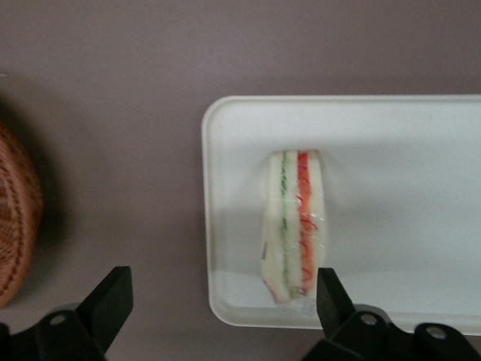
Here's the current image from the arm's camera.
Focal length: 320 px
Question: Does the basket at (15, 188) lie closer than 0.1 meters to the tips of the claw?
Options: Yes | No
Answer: No

